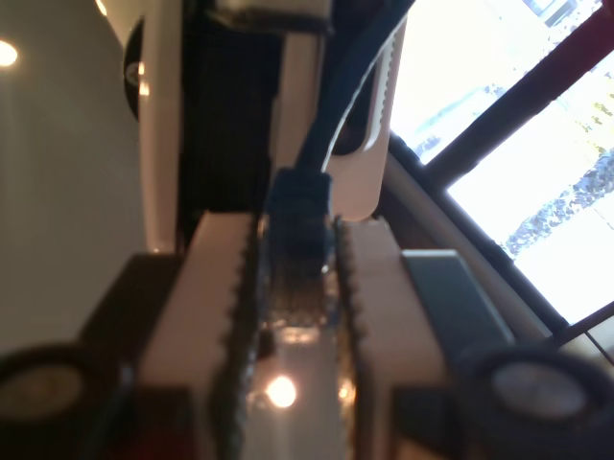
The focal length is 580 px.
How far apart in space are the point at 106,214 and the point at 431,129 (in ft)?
4.618

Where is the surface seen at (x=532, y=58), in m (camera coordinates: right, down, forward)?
(0.963, -0.738, 2.488)

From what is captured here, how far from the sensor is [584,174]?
2.528 metres

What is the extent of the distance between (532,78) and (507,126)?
0.654 ft

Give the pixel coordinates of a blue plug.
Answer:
(299,214)

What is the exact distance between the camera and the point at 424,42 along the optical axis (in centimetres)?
255.9

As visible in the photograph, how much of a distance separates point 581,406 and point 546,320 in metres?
2.526

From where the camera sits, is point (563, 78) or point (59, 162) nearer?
point (59, 162)

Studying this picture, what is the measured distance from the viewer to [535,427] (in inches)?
2.52

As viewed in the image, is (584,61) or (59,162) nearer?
(59,162)

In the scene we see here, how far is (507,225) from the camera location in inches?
99.97

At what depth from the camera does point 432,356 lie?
3.04 inches

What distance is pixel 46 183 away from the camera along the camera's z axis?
1734 millimetres

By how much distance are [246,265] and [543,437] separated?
0.055m

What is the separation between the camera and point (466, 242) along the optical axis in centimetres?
235.2

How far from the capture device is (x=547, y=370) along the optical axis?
71 mm

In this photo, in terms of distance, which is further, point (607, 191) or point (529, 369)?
point (607, 191)

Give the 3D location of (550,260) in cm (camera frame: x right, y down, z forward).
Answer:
(104.0, 11.2, 249.6)
